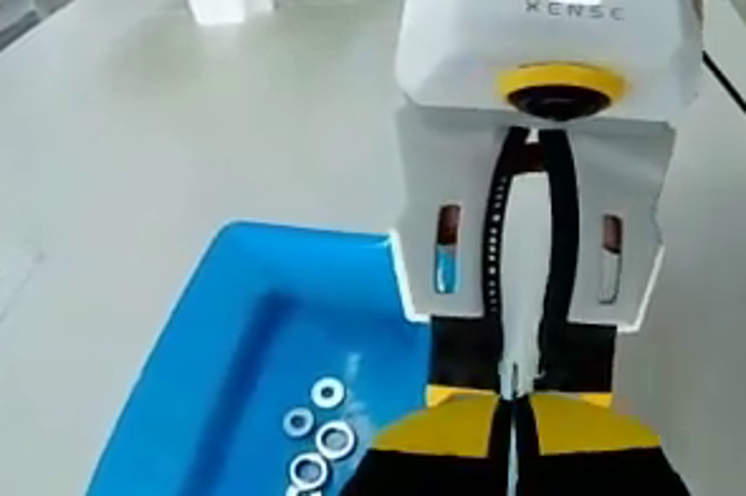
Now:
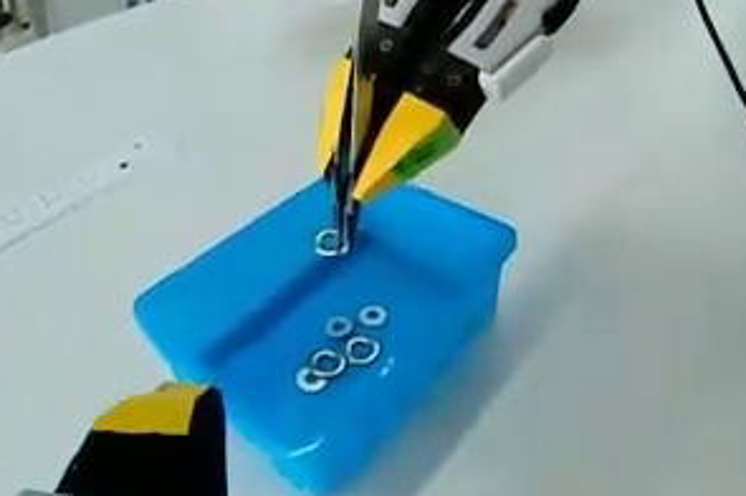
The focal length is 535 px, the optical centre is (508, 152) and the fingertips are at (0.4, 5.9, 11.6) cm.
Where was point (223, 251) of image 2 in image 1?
[147, 385]
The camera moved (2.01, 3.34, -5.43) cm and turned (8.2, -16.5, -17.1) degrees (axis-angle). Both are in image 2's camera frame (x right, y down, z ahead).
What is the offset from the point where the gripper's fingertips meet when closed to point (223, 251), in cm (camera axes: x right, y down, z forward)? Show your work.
Same point in image 1: (147, 385)
Lens distortion: too large to triangulate
Depth by eye: about 24.3 cm
Right of the camera: about -14.6 cm
Down from the camera: about 5.1 cm
From the fingertips = (right, down, depth) - fingertips = (-14.6, 5.1, 24.3) - (0.4, 5.9, 11.6) = (-15.0, -0.8, 12.7) cm
Is that point where the fingertips would close? no
